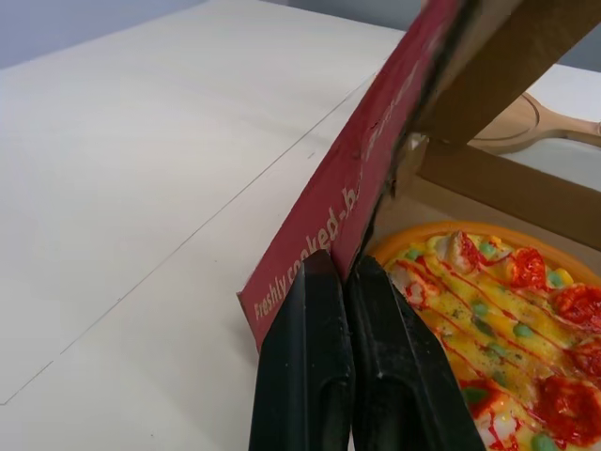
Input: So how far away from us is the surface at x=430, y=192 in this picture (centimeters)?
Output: The scene depth at the surface at x=430, y=192 is 32.0 centimetres.
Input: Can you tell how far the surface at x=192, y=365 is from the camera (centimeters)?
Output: The camera sees the surface at x=192, y=365 at a depth of 20.2 centimetres.
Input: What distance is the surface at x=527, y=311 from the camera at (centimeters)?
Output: From where the picture was taken, the surface at x=527, y=311 is about 21.8 centimetres away.
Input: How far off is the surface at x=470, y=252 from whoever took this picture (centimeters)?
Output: The distance between the lens and the surface at x=470, y=252 is 24.8 centimetres.
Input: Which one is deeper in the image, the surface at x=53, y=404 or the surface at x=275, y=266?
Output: Between the surface at x=275, y=266 and the surface at x=53, y=404, the one lying at greater depth is the surface at x=53, y=404.
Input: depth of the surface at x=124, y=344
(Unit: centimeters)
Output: The distance between the lens and the surface at x=124, y=344 is 21.0 centimetres.
